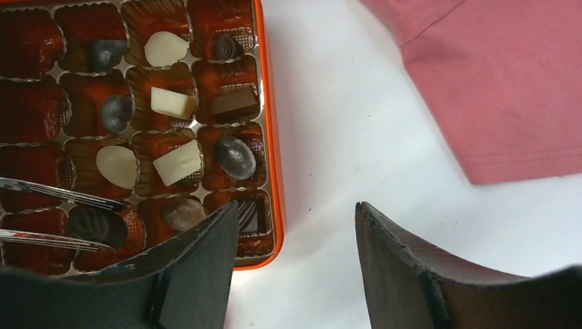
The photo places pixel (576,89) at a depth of 25.0 centimeters.
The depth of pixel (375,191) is 25.3 centimeters.
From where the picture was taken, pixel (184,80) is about 23.2 centimeters away.
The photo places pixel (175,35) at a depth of 24.4 centimeters.
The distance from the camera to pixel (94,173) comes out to 23.2 centimeters.
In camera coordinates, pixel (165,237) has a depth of 23.8 centimeters.
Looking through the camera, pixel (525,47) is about 25.2 centimeters away.
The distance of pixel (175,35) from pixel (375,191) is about 19.2 centimeters.
